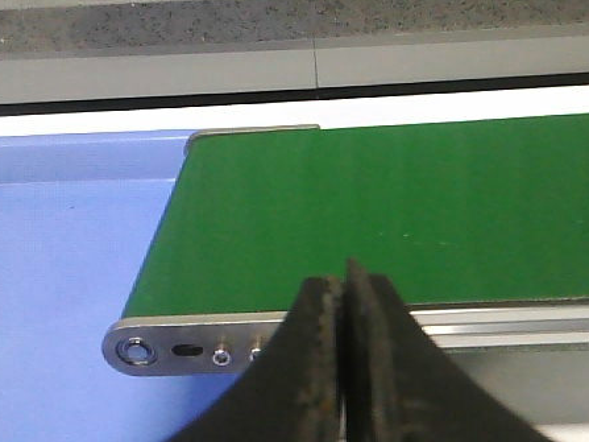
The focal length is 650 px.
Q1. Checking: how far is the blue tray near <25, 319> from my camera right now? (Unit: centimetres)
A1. Its depth is about 37.1 centimetres.

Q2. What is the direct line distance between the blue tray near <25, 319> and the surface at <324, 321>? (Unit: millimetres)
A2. About 318 millimetres.

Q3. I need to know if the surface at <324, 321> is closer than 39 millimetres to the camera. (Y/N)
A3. N

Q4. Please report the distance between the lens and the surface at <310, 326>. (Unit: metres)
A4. Somewhere near 0.092 metres.

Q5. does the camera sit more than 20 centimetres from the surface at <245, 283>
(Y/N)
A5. Y

